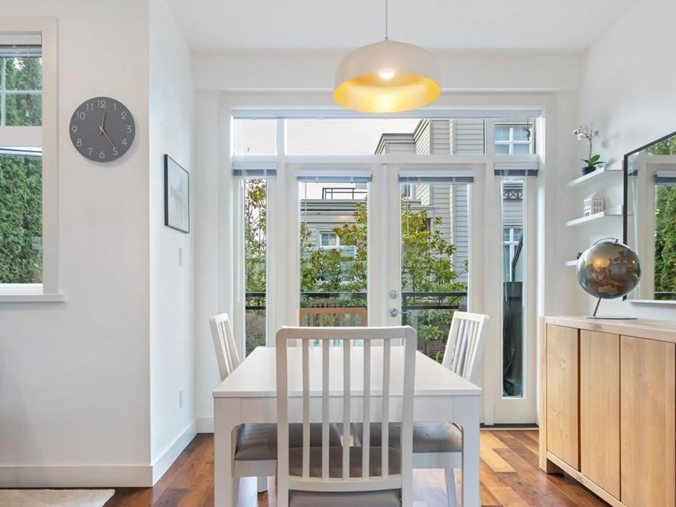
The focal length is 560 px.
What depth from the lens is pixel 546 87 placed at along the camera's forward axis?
435cm

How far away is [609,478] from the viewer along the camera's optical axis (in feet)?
8.27

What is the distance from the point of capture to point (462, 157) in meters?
4.45

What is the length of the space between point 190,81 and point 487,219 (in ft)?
8.03

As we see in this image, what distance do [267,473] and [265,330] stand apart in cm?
252

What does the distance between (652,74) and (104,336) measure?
3410mm

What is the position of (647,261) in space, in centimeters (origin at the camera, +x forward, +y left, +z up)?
(308, -167, -6)

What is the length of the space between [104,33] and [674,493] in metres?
3.45

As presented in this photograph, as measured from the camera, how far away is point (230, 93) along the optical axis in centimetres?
437

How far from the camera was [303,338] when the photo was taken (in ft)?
4.88

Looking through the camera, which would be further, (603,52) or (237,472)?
(603,52)

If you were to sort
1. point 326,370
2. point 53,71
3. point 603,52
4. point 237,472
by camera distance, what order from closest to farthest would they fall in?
point 326,370
point 237,472
point 53,71
point 603,52

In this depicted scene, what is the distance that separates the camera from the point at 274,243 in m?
4.36

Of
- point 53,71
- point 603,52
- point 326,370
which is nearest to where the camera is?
point 326,370

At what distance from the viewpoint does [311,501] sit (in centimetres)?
157

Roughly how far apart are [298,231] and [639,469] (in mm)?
2805

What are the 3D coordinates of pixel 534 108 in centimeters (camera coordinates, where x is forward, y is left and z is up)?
(443, -148, 107)

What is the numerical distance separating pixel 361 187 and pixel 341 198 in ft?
0.59

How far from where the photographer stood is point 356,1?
3.54 meters

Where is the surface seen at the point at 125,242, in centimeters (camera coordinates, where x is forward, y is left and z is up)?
(305, 115, 5)

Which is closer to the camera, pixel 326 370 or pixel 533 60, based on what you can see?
pixel 326 370

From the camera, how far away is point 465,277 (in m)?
4.44

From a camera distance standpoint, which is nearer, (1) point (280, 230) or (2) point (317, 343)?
(2) point (317, 343)
